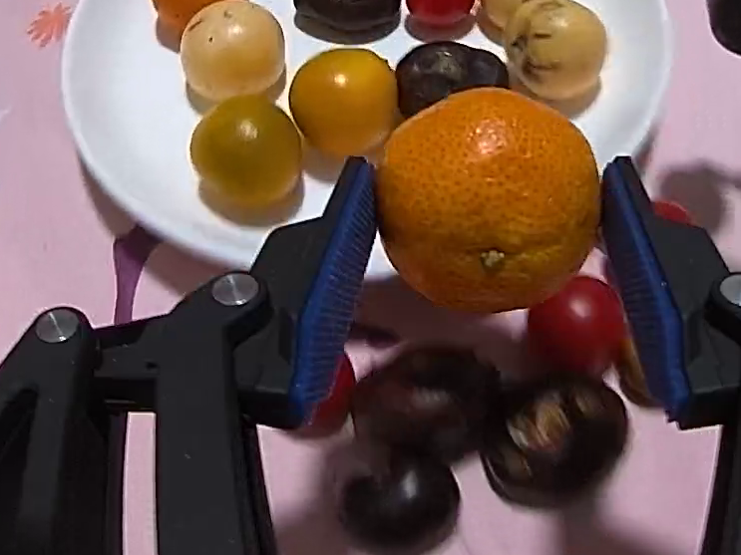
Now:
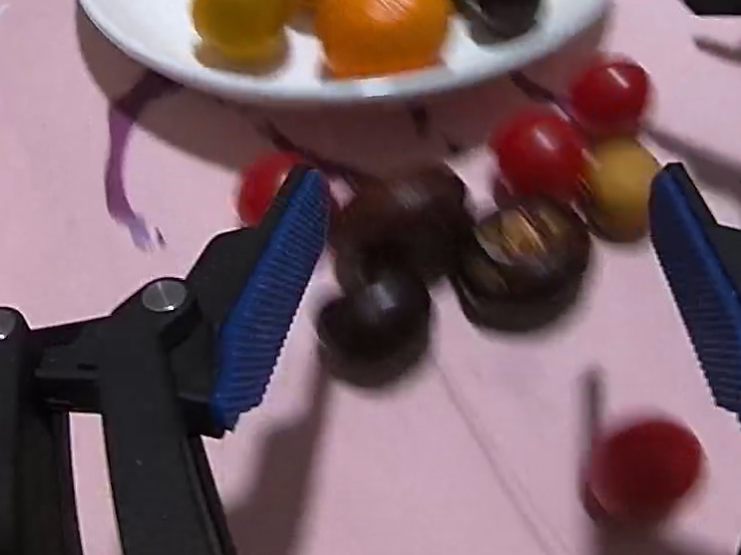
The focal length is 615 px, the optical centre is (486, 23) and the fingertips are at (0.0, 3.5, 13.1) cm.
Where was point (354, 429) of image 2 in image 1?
out of view
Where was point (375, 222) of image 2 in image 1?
[398, 419]
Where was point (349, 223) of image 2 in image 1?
[374, 410]
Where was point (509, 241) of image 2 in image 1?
[538, 429]
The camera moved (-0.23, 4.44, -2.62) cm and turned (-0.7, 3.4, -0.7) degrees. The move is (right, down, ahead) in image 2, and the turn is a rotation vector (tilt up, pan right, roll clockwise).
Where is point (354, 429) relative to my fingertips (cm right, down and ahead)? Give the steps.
In image 1: out of view, so can't triangulate
Estimated depth ≈ 13.4 cm
Right of the camera ≈ -3.5 cm
Down from the camera ≈ 10.8 cm
Offset = (right, down, depth) − fingertips = (-3.5, 10.8, 13.4) − (0.0, 3.5, 13.1) = (-3.5, 7.3, 0.3) cm
Would closing now pinch that exact spot? no
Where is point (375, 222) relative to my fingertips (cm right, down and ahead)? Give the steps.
In image 1: (398, 419)
Lens distortion: too large to triangulate
Estimated depth ≈ 15.3 cm
Right of the camera ≈ -2.9 cm
Down from the camera ≈ 5.2 cm
Offset = (right, down, depth) − fingertips = (-2.9, 5.2, 15.3) − (0.0, 3.5, 13.1) = (-2.9, 1.7, 2.2) cm
Would closing now pinch that exact spot? no
